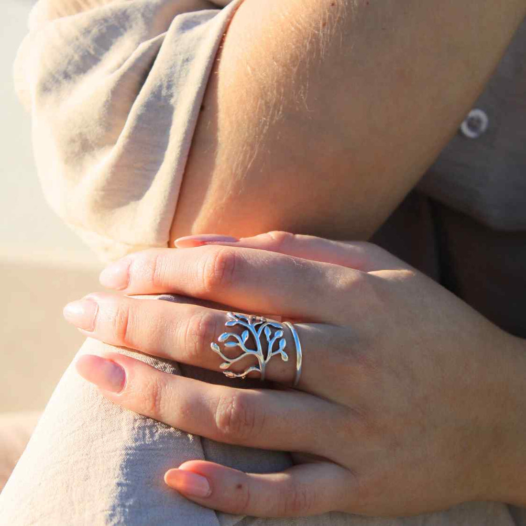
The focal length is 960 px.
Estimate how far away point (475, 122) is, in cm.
37.5
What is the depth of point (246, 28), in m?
0.313
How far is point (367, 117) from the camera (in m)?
0.302
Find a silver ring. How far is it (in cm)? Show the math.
Pixel: (256, 344)
Edge pixels: (211, 343), (300, 348)
Size in the image = sqrt((300 - 211)**2 + (348 - 343)**2) = 89 px
Real size ~ 2.7 cm
Depth = focal length * real size / size in the image = 960 * 2.7 / 89 = 29.1 cm
